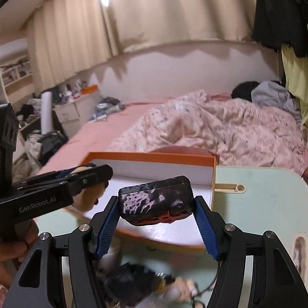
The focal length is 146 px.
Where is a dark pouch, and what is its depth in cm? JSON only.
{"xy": [154, 199], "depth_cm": 10.2}
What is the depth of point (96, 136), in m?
1.058
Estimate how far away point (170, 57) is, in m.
1.046
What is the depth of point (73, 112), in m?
1.246
